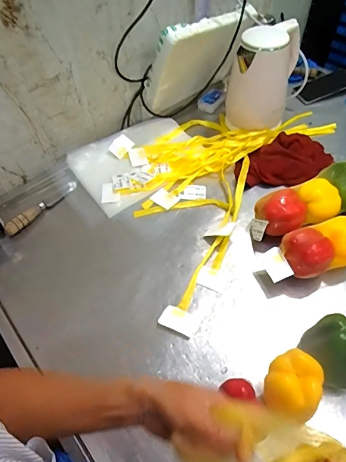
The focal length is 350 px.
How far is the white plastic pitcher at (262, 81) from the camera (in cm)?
85.9
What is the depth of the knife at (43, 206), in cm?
78.0
